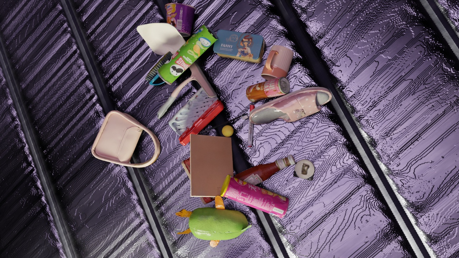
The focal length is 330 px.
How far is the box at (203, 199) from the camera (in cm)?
112.3
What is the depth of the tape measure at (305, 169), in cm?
106.8
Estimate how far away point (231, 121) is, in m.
1.122
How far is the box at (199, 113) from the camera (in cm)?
115.4
